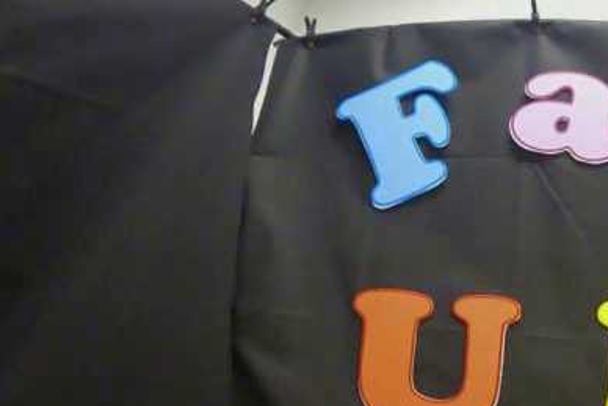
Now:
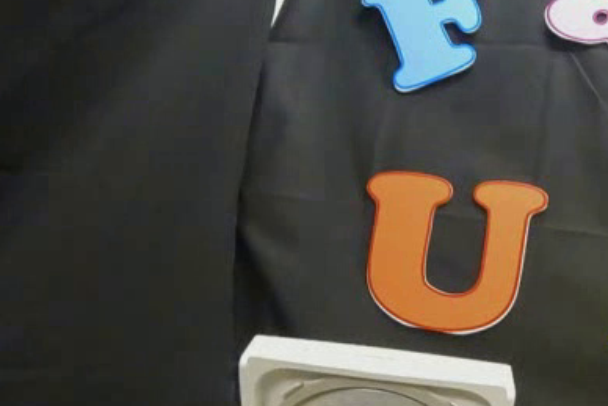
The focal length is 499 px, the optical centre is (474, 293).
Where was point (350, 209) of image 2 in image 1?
[338, 325]
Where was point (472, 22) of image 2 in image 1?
[442, 136]
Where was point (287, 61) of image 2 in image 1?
[269, 176]
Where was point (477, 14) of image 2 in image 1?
[446, 128]
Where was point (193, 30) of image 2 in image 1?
[180, 147]
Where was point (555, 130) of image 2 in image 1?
[524, 242]
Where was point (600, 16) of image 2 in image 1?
[561, 124]
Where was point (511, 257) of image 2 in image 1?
[491, 364]
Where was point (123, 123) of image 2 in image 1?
[121, 242]
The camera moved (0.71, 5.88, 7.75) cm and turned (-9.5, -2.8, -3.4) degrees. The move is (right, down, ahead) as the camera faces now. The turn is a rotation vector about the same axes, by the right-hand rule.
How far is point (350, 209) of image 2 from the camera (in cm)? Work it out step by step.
Same point in image 1: (338, 325)
Lens distortion: too large to triangulate
Depth by eye ~ 85.0 cm
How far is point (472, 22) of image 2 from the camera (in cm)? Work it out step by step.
Same point in image 1: (442, 136)
Lens distortion: too large to triangulate
Depth by eye ~ 80.1 cm
